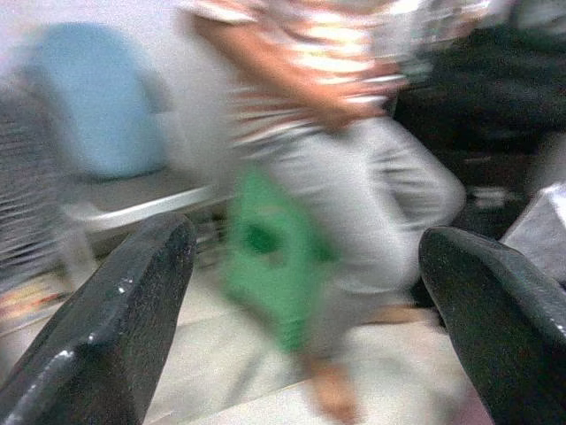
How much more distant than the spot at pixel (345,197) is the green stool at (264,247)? 26.0 cm
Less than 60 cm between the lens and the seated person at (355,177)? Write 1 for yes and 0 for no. 0
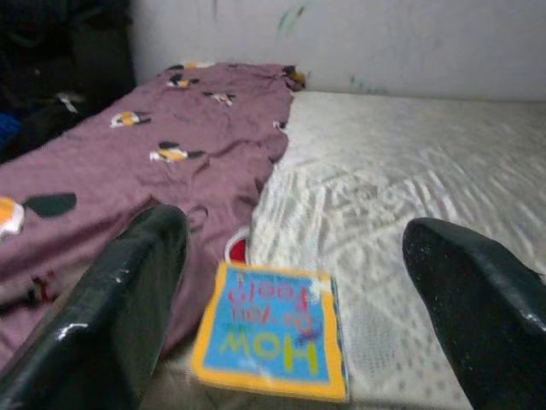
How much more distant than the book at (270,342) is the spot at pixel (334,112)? 80.8 cm
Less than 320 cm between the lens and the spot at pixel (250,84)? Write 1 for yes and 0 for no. 1
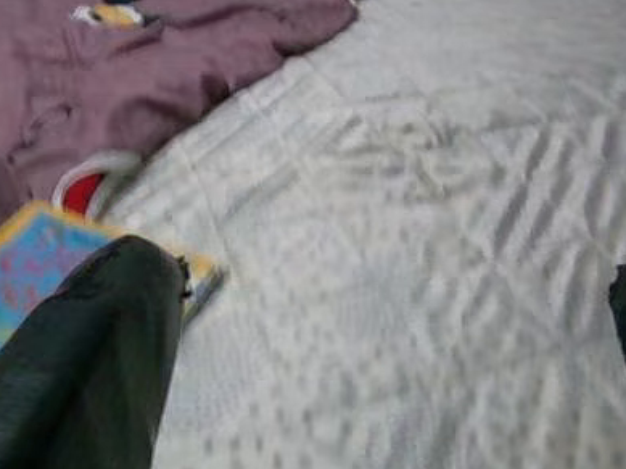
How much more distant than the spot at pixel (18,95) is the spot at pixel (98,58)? 10.1 cm
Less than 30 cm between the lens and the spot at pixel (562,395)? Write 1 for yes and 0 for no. 0
